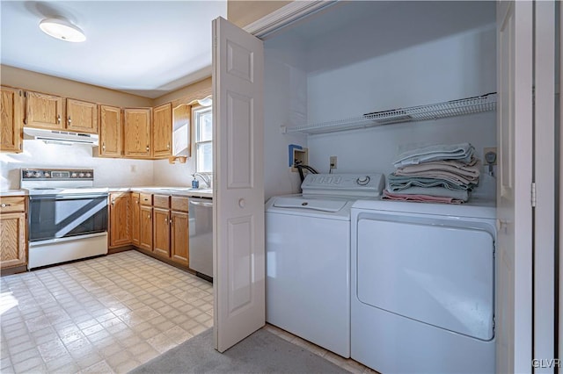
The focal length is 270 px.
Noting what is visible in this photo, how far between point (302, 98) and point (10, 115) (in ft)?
11.3

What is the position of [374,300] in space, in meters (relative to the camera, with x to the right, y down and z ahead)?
(0.50, 0.61, 1.43)

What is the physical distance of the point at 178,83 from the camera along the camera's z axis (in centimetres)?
393

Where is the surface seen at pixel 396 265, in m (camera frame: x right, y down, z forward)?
(0.58, 0.40, 1.35)

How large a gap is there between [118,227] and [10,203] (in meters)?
1.13

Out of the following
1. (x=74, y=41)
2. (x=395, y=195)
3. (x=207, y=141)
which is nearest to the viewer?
(x=395, y=195)

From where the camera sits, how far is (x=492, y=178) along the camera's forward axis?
1568 mm

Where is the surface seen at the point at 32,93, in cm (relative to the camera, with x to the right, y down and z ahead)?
(-306, -115, 325)

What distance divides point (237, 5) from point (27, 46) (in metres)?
2.59

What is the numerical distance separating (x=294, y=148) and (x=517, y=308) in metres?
1.75

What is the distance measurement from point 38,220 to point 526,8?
14.0 feet

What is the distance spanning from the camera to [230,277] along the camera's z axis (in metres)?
1.65

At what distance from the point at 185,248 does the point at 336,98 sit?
2.22 m

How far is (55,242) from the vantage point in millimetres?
3170

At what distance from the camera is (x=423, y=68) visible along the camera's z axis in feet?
6.05

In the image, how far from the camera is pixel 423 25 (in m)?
1.84

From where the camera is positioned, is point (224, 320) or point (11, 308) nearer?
point (224, 320)

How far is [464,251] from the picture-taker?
3.84ft

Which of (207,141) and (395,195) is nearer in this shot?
(395,195)

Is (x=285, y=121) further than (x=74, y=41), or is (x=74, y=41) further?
(x=74, y=41)

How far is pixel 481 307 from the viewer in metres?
1.14

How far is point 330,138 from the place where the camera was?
2305 mm

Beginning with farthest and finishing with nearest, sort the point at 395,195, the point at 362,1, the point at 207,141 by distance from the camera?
the point at 207,141 > the point at 362,1 > the point at 395,195
